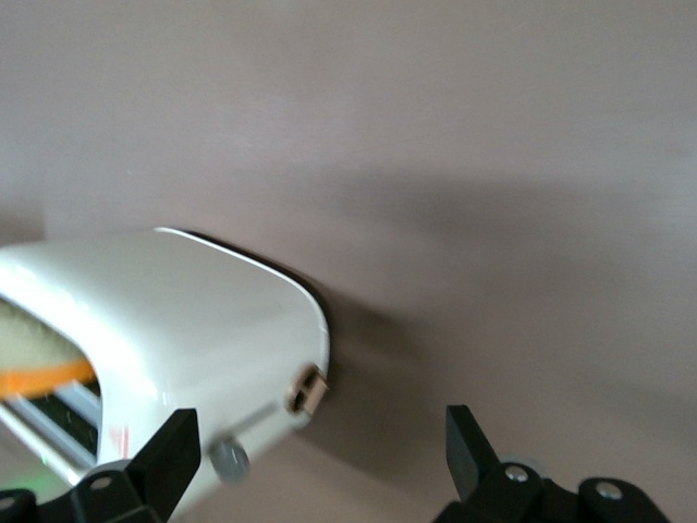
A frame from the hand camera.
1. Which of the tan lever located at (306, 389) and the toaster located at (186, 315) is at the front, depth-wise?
toaster
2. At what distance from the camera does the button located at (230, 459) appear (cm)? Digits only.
22.8
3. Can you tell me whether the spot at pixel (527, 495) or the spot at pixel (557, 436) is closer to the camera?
spot at pixel (527, 495)
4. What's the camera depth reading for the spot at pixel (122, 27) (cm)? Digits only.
42.6
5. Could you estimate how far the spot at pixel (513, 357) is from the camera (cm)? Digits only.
28.1
